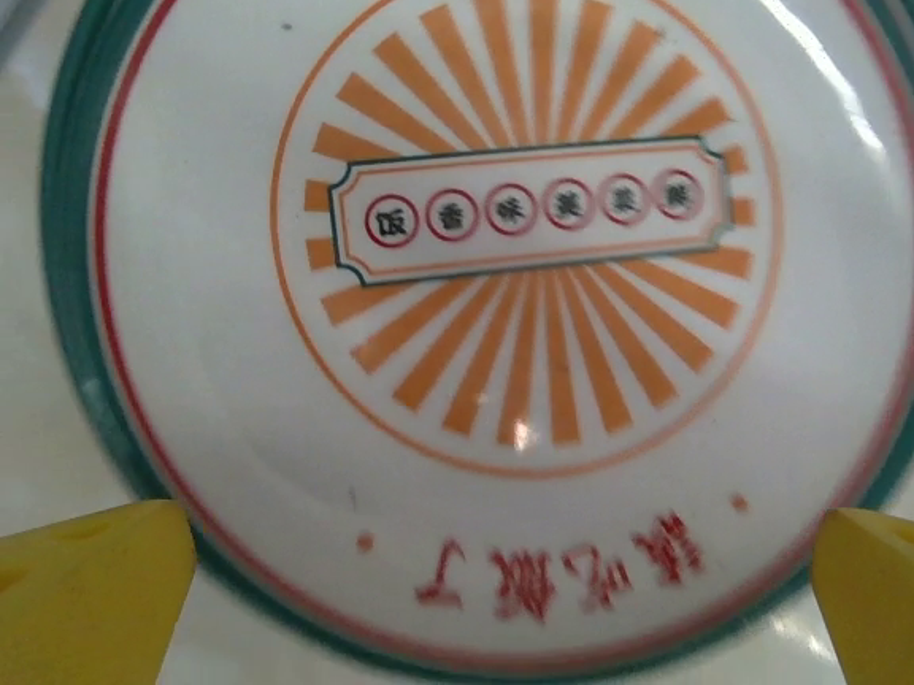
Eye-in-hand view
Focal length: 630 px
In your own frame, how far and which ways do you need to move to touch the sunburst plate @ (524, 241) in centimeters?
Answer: Right 0.5 cm, up 2.5 cm and forward 6.0 cm
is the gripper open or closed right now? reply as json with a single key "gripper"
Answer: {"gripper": "open"}
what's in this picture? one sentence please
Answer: a wrist camera view looking down at a white plate with a green and red rim, an orange sunburst design and chinese characters, with two yellow gripper fingers at the bottom corners.
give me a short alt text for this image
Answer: a white plate with an orange sunburst and chinese writing, seen between yellow gripper fingers.
